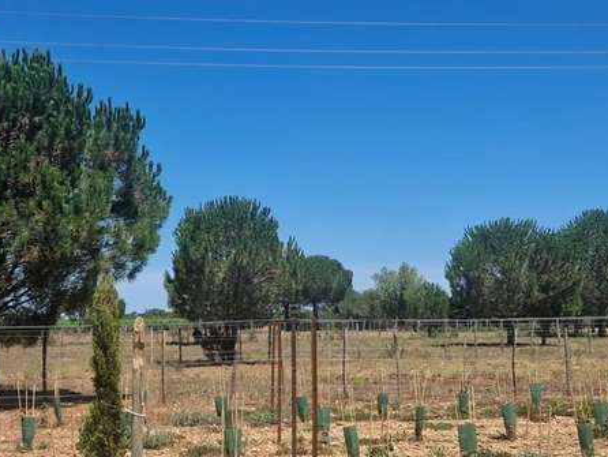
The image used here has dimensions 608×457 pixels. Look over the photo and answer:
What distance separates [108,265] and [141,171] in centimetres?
297

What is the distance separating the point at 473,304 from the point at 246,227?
17.6 meters

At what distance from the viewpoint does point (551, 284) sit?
53024mm

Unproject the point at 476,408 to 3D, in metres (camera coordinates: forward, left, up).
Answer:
(19.87, -3.93, -4.12)

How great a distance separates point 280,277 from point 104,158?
22.5 m

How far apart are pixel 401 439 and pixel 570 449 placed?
2.96 meters

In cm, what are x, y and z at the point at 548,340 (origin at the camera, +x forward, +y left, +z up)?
(5801, -1622, -746)

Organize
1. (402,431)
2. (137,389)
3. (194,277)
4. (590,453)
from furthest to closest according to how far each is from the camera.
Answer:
(194,277) → (402,431) → (590,453) → (137,389)

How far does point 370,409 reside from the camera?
65.8 feet

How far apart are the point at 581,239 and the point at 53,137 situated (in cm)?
4818

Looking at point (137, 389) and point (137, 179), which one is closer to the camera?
point (137, 389)

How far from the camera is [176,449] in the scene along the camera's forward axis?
14.4 meters

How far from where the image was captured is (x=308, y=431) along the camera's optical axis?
16338 millimetres

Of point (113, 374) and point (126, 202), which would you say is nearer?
point (113, 374)

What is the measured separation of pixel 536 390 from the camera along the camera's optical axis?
57.4 ft

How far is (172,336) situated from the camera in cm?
4473

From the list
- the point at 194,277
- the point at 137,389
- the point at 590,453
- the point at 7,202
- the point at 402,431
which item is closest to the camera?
the point at 137,389

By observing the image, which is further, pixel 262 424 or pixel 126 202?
pixel 126 202

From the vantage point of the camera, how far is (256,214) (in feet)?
150

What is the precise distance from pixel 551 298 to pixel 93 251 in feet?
124

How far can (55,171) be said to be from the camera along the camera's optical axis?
20727 millimetres

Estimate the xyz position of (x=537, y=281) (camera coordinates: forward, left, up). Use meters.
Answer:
(52.74, -14.06, -3.24)

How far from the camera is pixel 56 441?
15428mm
